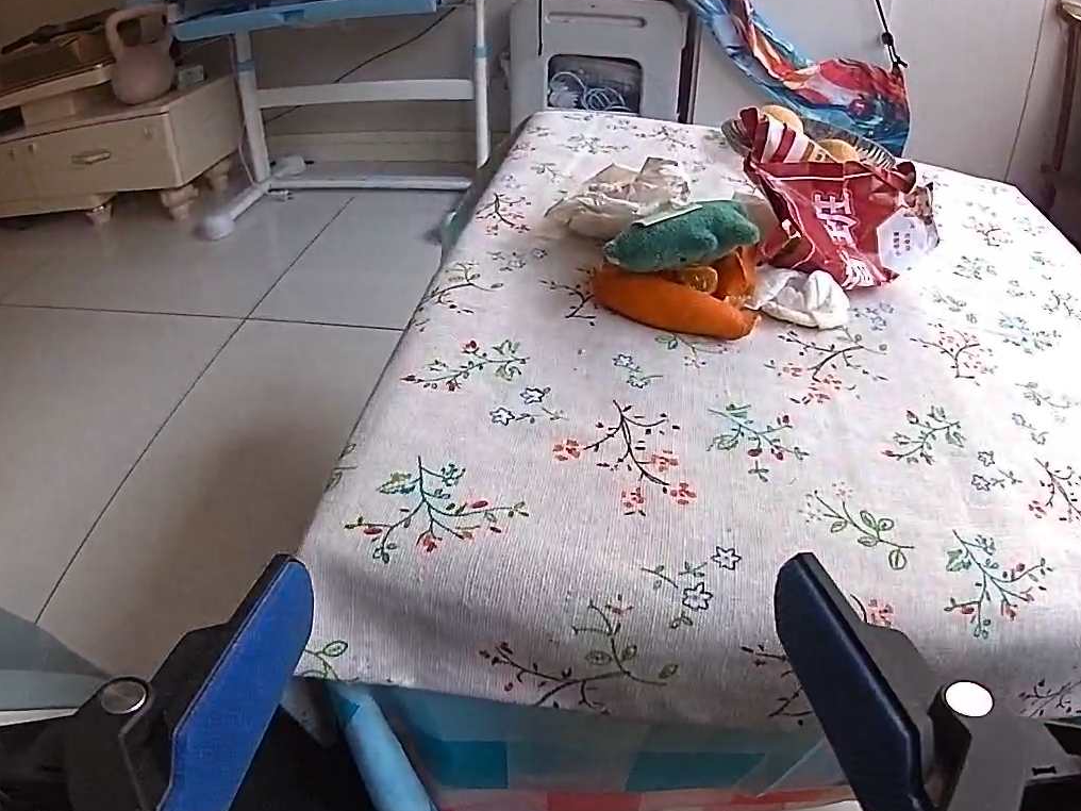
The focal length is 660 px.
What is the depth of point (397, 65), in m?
1.447
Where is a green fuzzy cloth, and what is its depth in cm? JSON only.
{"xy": [700, 234], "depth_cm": 28.1}
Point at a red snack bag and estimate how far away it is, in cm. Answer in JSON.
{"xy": [853, 220], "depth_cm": 33.0}
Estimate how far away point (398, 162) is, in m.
1.606
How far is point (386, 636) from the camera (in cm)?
19.7
